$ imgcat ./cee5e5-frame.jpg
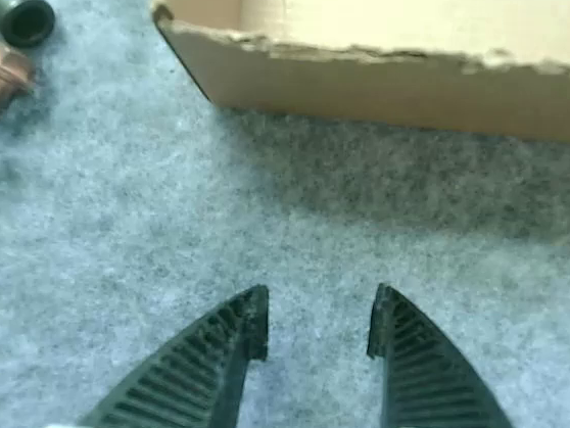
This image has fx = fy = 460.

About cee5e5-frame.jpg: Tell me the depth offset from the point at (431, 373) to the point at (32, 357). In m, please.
0.046

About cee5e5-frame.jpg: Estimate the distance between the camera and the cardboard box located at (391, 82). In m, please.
0.102

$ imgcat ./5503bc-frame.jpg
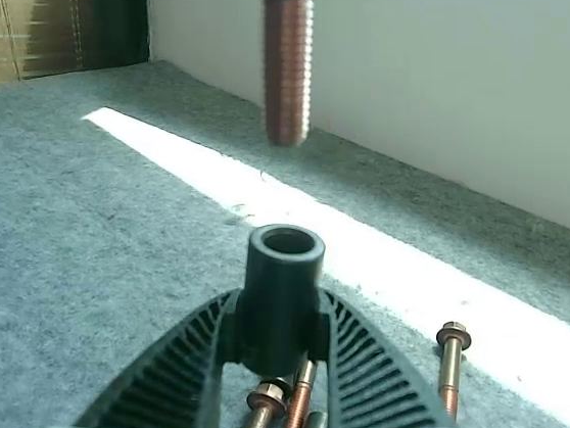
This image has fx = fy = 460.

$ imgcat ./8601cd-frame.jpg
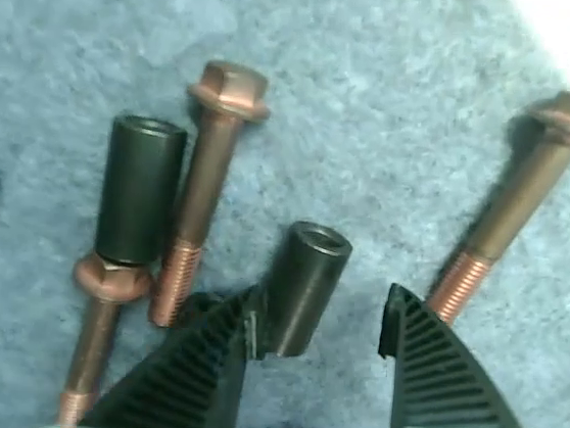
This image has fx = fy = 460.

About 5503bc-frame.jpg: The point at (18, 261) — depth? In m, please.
0.317

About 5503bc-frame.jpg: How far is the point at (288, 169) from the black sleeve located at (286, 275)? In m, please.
0.361

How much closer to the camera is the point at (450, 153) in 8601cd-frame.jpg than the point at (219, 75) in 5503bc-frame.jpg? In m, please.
0.532

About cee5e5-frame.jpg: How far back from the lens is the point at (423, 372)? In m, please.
0.093

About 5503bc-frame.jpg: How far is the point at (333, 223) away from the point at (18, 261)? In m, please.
0.233

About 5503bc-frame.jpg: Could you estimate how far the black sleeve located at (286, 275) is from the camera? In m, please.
0.112

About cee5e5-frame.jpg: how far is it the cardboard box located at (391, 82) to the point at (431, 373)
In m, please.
0.063

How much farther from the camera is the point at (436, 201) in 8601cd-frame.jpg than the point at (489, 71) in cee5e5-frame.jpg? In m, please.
0.036

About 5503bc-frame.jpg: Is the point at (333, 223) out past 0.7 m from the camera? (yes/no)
no

